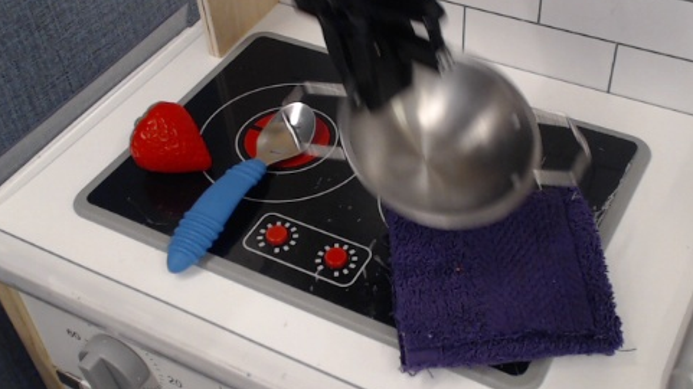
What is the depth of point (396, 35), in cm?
39.7
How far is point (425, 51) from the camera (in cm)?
38.4
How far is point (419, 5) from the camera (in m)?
0.377
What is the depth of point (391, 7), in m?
0.380
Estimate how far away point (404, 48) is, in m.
0.393
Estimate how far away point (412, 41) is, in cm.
39.1
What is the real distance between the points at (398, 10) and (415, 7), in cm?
0.8
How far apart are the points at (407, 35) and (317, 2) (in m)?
0.060
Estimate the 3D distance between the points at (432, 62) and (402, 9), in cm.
2.6
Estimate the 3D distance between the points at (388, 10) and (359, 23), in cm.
3.3
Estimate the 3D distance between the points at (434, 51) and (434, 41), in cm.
0.5
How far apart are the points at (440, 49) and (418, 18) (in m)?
0.019
